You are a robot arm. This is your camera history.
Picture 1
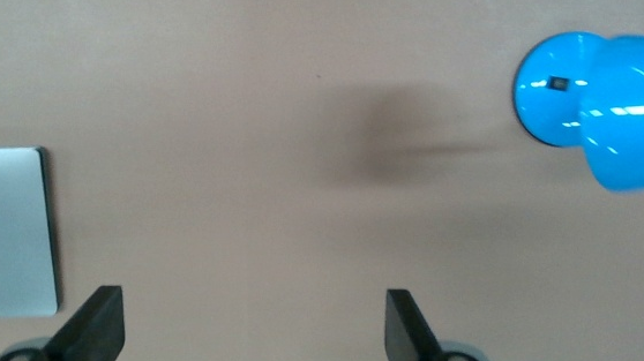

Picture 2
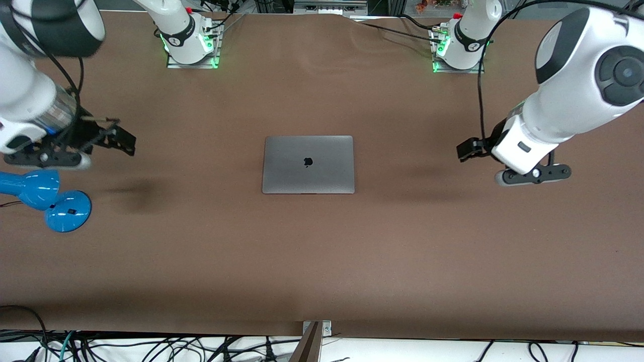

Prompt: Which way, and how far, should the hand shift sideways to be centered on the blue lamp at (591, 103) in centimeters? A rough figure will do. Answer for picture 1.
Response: right 23

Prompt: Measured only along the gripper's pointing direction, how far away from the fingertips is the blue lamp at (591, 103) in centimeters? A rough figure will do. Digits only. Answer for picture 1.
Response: 16

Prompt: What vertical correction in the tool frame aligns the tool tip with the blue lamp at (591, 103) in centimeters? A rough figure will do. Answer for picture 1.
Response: up 6

